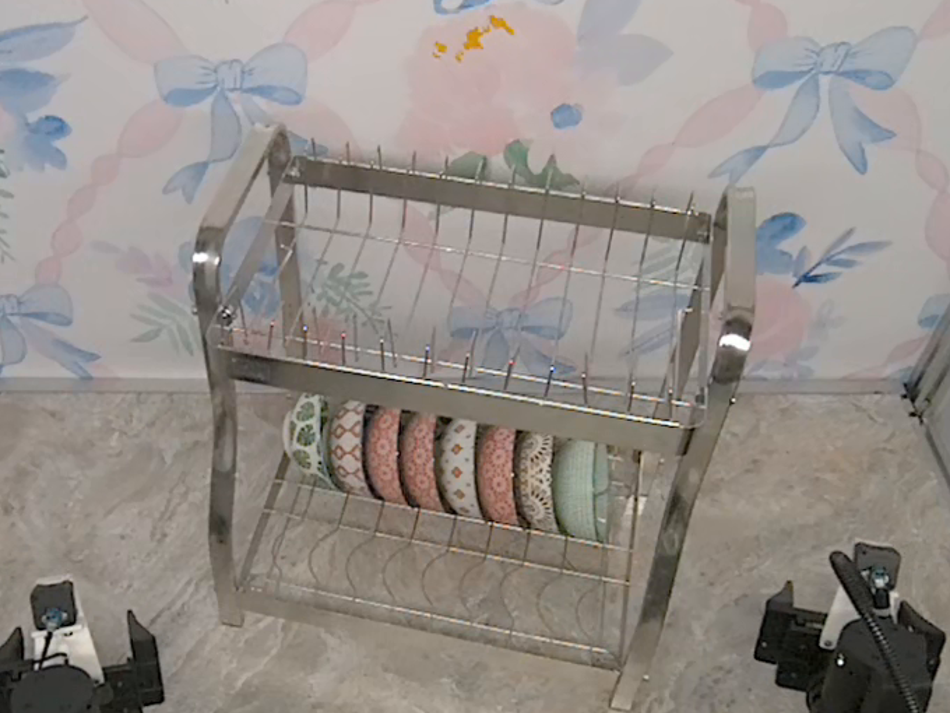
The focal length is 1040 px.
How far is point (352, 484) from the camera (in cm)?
103.9
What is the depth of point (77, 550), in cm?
108.6
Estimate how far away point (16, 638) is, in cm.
88.5
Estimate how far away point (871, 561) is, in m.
0.805
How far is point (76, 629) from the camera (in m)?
0.801
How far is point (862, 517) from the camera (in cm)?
111.5
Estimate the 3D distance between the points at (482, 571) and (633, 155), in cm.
44.5
